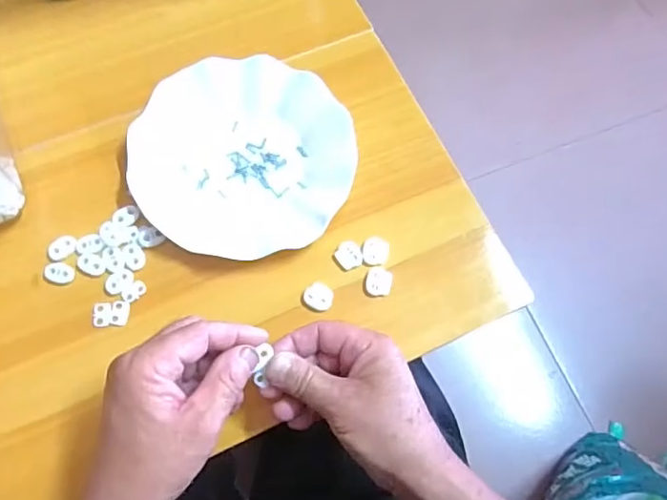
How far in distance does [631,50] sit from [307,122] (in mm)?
1032

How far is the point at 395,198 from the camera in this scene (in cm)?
47.3

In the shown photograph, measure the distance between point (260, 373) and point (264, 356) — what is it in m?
0.012

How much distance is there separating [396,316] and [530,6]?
3.800 feet

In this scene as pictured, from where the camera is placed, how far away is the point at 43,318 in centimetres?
41.9

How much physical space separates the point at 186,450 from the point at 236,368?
0.055 m

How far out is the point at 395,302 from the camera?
437mm

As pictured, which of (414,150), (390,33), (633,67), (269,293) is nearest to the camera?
(269,293)

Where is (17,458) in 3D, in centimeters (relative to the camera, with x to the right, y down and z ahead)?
(-22.4, 14.8, 38.5)

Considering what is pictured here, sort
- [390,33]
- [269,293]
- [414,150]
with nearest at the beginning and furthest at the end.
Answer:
[269,293]
[414,150]
[390,33]

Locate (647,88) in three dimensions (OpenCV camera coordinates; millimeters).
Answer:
(671, -346, 1159)

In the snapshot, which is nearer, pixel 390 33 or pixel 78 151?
pixel 78 151

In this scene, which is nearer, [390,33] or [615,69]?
[615,69]

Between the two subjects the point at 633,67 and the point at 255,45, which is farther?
the point at 633,67

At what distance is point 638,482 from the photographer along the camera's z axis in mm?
709

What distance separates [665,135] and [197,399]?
46.35 inches

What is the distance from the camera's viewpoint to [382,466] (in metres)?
0.324

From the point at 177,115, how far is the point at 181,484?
0.300 m

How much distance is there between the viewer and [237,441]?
39.3 centimetres

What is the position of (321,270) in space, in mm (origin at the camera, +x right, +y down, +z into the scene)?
(-10, 17, 440)

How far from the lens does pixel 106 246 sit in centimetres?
43.4

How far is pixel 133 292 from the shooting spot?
0.426m

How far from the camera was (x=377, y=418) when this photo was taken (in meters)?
0.326
